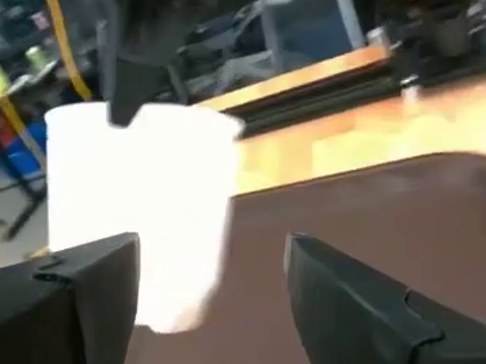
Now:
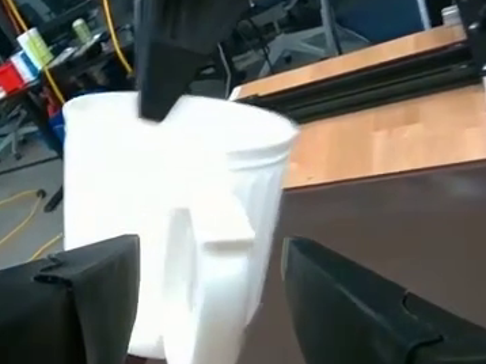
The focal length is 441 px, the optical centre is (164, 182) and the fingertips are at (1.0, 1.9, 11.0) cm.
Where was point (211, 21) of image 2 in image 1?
[166, 40]
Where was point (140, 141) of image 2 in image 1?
[113, 146]
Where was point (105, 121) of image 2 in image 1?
[81, 127]
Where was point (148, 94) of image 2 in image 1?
[116, 103]
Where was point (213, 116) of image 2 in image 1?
[176, 120]
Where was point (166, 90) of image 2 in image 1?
[131, 99]
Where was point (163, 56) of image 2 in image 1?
[127, 70]
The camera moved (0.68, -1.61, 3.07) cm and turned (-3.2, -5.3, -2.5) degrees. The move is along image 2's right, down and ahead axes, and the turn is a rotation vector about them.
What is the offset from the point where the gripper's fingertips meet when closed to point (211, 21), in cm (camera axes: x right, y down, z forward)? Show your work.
In image 1: (166, 40)
Lens distortion: small, but the shift is too small to rely on once the turn is undone
Estimated depth ≈ 19.0 cm
Right of the camera = (x - centre x) × depth / focal length = (211 - 164) × 19.0 / 441 = 2.0 cm
Down from the camera = (y - centre y) × depth / focal length = (21 - 182) × 19.0 / 441 = -6.9 cm
Offset = (right, down, depth) - fingertips = (2.0, -6.9, 19.0) - (1.0, 1.9, 11.0) = (1.0, -8.8, 8.0) cm
Between the fingers? no
